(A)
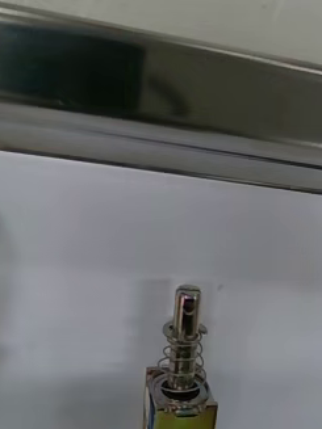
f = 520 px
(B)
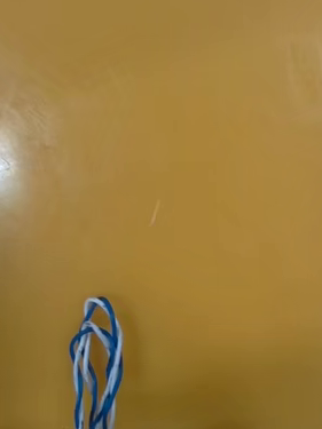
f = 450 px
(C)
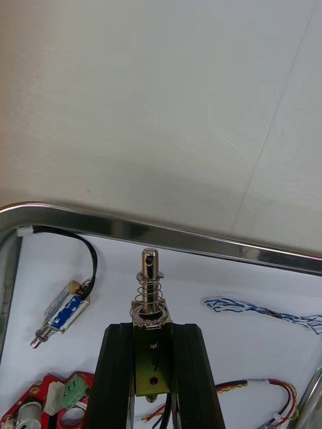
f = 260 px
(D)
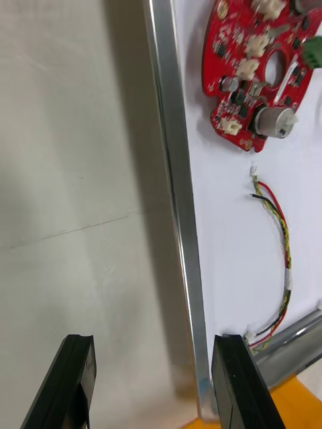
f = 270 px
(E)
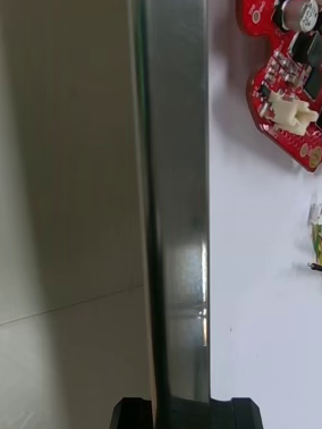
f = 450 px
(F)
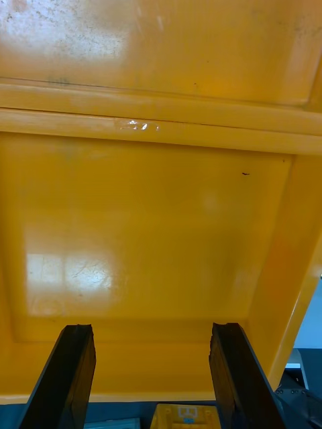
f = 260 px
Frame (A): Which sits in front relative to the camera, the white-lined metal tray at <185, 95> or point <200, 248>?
the white-lined metal tray at <185, 95>
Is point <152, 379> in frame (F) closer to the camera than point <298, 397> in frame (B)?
no
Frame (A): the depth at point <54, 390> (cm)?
11.6 centimeters
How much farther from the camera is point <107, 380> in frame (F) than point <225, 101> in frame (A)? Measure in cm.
23.3 centimeters
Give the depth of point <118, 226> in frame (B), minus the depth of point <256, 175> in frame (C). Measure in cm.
-8.2 centimeters
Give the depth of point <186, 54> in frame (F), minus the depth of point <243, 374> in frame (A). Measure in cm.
9.9 centimeters
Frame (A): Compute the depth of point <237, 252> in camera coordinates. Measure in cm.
11.3 centimeters
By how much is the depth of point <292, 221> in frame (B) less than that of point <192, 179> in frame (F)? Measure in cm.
15.8 centimeters
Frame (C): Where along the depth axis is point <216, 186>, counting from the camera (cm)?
18.8 centimeters
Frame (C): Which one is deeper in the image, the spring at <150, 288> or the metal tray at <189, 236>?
the metal tray
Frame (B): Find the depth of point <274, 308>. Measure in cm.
11.1 centimeters
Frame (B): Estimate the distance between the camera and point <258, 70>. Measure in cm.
10.5 centimeters
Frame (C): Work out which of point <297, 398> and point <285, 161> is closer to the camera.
point <285, 161>
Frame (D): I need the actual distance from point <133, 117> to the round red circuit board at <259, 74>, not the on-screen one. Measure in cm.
6.9 centimeters
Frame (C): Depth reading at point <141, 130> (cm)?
16.4 centimeters
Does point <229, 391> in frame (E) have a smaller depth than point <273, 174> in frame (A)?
no
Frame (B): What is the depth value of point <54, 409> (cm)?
11.8 centimeters
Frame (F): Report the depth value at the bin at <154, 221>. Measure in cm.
28.1 centimeters
